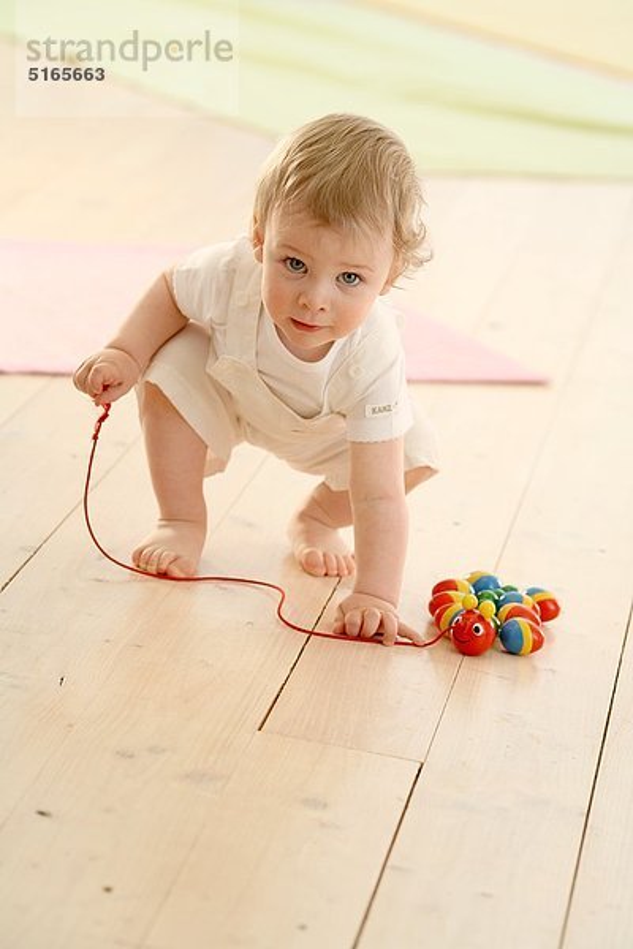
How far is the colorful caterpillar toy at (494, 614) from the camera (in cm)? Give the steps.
Edges: (428, 612), (560, 612)
True size ≈ 10.7 cm
Size in the image = 560 − 428 = 132 px
Focal length ≈ 2270 px
Depth = focal length × true size ÷ size in the image = 2270 × 10.7 ÷ 132 = 184.0 cm
